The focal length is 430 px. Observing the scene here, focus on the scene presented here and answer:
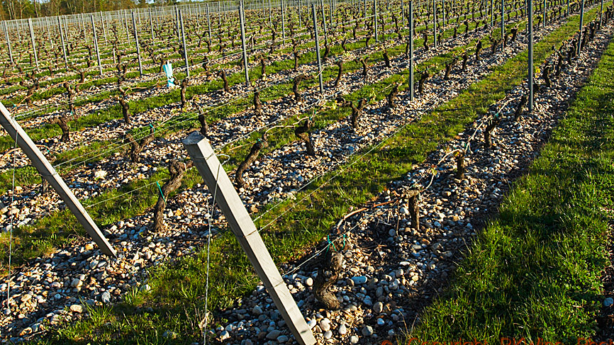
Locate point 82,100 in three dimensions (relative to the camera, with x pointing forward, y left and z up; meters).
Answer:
(13.80, 7.03, 2.28)

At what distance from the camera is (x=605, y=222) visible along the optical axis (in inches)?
219

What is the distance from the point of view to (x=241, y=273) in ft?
17.2

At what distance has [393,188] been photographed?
7.14 meters

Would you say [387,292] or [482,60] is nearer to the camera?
[387,292]

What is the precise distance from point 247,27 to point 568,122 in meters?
29.8

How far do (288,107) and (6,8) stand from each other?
66.3m

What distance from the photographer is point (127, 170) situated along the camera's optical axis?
8574mm

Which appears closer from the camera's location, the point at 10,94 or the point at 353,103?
the point at 353,103

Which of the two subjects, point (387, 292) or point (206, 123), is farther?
point (206, 123)

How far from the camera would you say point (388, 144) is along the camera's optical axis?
29.6 feet

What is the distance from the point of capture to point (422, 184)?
7177 millimetres

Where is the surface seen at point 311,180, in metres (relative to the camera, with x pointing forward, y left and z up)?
(7.75, -0.09, -0.14)

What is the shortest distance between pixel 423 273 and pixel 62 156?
820 centimetres

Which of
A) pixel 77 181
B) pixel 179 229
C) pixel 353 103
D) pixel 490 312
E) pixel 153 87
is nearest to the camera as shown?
pixel 490 312

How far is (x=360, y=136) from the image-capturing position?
961cm

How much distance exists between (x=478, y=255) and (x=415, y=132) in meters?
4.88

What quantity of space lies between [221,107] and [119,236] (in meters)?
6.70

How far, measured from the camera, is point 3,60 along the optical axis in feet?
78.3

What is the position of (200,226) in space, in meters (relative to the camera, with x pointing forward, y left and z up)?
(6.52, 1.58, -0.80)

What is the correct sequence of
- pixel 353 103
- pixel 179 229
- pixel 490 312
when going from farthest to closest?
1. pixel 353 103
2. pixel 179 229
3. pixel 490 312

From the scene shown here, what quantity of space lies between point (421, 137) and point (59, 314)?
7.24m

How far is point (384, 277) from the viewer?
16.5 ft
